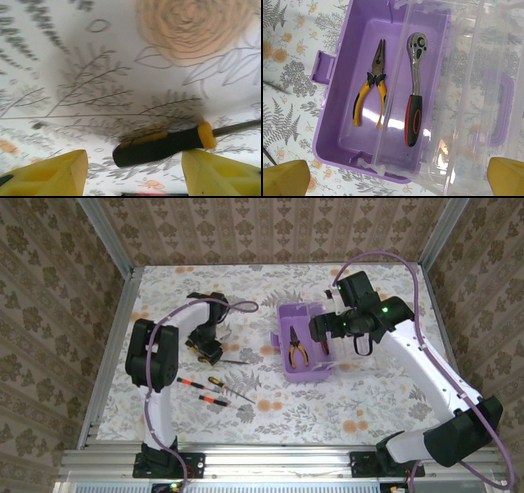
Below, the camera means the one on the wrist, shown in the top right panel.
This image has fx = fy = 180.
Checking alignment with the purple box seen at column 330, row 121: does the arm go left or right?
Left

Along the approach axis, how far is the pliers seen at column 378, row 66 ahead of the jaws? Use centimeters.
24.5 centimeters

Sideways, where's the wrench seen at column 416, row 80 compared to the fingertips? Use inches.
Right: 1.0 inches

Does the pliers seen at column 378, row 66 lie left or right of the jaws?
Left

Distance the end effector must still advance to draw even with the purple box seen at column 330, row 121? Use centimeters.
17.3 centimeters

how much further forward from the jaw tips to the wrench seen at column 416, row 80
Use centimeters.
15.2 centimeters

